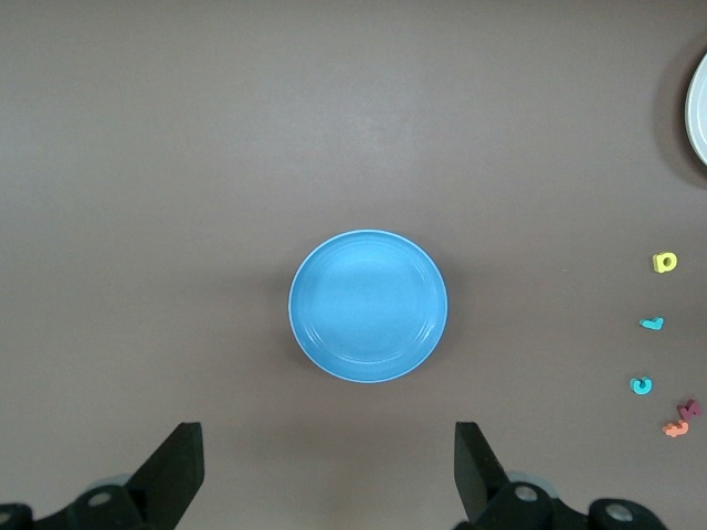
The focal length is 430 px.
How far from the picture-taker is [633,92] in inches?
20.22

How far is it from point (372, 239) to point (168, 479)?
0.427 m

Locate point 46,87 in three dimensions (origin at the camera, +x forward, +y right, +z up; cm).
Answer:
(50.9, -37.2, 21.9)

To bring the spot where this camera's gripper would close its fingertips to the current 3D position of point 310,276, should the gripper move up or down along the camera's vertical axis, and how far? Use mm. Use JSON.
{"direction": "up", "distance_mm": 54}

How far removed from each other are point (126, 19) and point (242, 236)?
285 mm

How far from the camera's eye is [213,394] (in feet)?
1.888

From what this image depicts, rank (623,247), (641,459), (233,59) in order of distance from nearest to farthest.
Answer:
(233,59)
(623,247)
(641,459)

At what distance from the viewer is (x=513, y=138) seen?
1.713ft

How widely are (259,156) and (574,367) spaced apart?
49.6cm

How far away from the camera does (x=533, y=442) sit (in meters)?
0.589

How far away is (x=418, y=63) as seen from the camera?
19.98 inches

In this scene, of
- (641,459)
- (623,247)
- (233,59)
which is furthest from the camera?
(641,459)

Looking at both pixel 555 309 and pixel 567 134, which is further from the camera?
pixel 555 309

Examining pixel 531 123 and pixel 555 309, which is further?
pixel 555 309

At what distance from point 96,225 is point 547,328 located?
596 millimetres

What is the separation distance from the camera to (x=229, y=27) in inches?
19.67

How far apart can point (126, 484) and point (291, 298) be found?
41.6 cm

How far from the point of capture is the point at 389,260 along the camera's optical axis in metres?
0.541

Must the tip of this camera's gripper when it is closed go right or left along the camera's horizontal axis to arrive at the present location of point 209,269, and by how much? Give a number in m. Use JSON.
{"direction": "left", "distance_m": 0.179}

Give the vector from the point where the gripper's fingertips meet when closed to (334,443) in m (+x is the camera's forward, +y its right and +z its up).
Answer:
(0.424, -0.021, -0.177)

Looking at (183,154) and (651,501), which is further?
(651,501)

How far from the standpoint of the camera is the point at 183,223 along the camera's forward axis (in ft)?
1.762

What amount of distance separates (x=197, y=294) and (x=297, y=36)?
0.339m

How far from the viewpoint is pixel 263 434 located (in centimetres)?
58.5

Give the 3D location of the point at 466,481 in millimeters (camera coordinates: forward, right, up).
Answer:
(134, 35, -67)

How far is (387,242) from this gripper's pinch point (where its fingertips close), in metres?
0.383

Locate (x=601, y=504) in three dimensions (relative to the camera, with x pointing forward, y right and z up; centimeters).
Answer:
(10.0, 5.7, -5.5)
